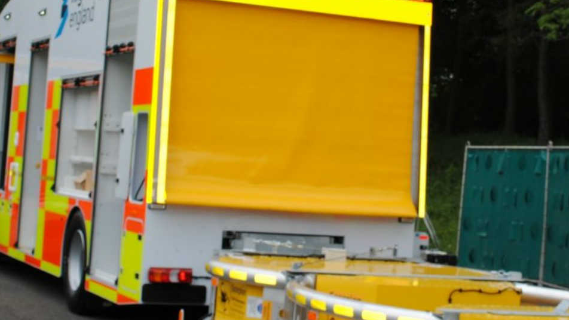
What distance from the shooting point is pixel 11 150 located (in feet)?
50.3

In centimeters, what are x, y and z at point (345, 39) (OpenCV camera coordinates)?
(50, -98, 1063)

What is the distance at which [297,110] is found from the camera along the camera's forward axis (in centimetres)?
1050

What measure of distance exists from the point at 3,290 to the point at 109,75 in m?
3.70

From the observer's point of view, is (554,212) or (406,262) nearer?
(406,262)

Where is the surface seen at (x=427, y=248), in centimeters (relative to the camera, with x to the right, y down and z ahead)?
(128, 79, 1180)

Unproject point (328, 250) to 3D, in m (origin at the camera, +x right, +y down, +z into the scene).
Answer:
(0.31, 0.65, 9.45)

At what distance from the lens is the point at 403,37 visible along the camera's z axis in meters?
10.8

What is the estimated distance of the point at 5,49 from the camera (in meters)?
16.5

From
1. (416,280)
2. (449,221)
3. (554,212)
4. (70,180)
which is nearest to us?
(416,280)

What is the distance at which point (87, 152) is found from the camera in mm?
12285

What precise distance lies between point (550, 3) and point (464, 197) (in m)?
12.6

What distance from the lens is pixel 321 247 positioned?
34.1ft

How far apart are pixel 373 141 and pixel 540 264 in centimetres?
812

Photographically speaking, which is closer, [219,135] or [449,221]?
[219,135]

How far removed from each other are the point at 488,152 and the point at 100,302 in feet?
30.9

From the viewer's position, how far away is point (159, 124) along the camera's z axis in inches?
396

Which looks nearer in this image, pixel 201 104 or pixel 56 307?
pixel 201 104

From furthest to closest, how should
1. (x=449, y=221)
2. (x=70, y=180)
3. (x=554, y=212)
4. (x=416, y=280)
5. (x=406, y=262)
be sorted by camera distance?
(x=449, y=221)
(x=554, y=212)
(x=70, y=180)
(x=406, y=262)
(x=416, y=280)

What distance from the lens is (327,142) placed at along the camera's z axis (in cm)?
1057

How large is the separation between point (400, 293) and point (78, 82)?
19.3 ft

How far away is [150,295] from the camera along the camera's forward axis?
10155mm

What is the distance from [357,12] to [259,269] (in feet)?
9.50
